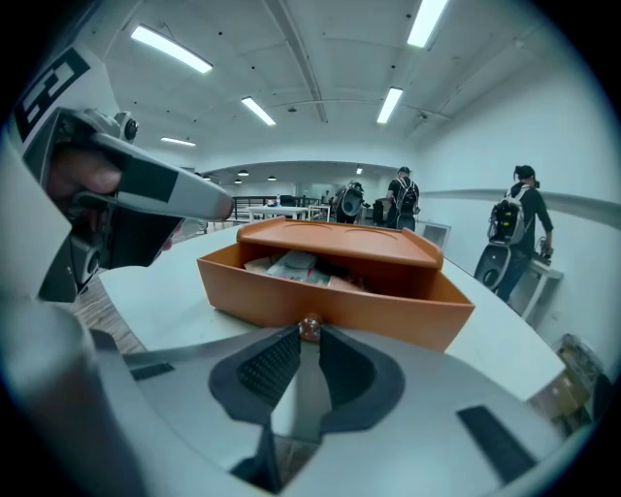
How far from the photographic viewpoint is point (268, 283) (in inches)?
4.52

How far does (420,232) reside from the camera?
332.3cm

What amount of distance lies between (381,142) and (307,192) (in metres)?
2.876

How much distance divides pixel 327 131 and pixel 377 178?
7.177 ft

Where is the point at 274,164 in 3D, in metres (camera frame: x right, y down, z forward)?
(-1.263, -2.941, 4.412)

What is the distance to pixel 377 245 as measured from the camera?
0.164 metres

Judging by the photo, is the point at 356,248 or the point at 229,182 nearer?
the point at 356,248

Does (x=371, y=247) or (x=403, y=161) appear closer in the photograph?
(x=371, y=247)

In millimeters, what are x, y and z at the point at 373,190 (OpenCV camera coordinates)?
(2107, -2112, 4609)

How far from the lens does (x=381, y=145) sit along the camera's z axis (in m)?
3.335

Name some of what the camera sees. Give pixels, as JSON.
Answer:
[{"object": "small round knob", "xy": [310, 327]}]

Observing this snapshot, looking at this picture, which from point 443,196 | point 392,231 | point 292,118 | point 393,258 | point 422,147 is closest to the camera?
point 393,258

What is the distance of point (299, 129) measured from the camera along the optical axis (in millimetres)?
3542

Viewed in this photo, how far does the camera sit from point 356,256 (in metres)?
0.141

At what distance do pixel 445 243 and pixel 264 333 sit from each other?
364.2cm

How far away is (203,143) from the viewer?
3824 millimetres

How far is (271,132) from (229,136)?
1.487 meters

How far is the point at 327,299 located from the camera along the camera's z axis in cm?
10.6
